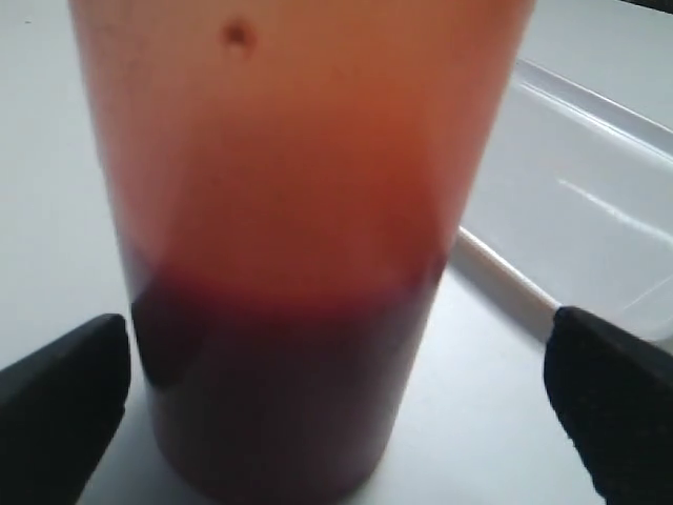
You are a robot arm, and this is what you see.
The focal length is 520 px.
camera range to the point at x=244, y=294 (inches): 3.4
camera range to the point at x=304, y=300 (inches): 3.4
camera range to the point at x=599, y=458 (inches): 3.6
camera range to the point at x=485, y=463 (inches): 6.1
camera range to the point at x=185, y=314 (inches): 3.7
camera range to the point at x=72, y=361 (inches): 3.4
distance camera to the point at x=29, y=159 (inches): 9.6
